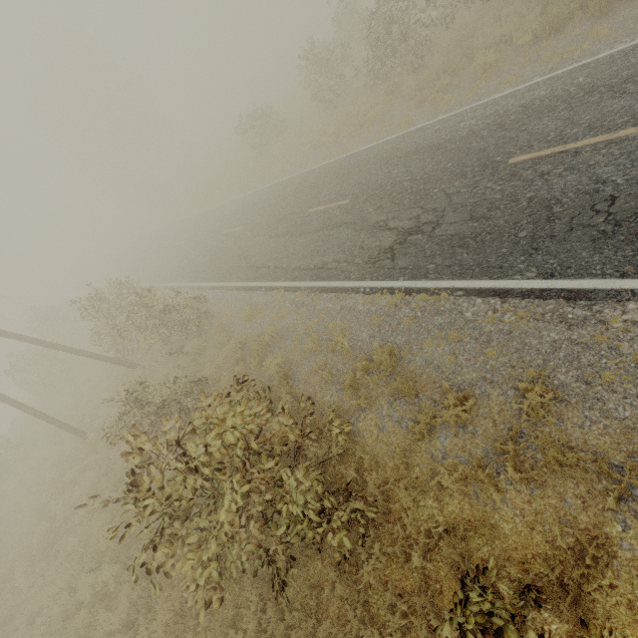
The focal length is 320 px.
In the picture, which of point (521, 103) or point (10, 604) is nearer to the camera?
point (521, 103)

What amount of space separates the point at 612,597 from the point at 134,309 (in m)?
13.3

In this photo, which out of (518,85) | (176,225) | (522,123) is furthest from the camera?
(176,225)

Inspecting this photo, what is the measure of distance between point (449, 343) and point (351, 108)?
1607 centimetres

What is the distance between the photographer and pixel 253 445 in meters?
4.70

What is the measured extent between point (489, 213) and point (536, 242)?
4.73ft

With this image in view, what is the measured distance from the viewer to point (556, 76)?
28.5 ft

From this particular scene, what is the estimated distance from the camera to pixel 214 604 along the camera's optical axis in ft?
13.0

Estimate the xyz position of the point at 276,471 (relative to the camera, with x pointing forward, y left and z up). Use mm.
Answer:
(5035, 669, -2400)

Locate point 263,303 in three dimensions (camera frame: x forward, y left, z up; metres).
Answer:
(11.68, 2.03, 0.57)

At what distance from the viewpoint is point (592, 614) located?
3.37 m

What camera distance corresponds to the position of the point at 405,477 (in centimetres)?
562

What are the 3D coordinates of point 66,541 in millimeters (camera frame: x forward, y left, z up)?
(10469, 8293, -7312)

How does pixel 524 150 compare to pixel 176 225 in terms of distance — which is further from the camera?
pixel 176 225

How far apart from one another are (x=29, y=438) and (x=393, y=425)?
2357 centimetres

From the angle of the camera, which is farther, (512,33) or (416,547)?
(512,33)

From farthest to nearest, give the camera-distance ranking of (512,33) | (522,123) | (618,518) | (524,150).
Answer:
(512,33) > (522,123) > (524,150) > (618,518)

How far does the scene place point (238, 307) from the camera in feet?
41.6

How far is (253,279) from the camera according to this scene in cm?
1288

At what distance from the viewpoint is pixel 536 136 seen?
7.73 meters

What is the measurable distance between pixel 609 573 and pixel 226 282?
13838 mm

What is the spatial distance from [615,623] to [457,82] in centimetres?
1505
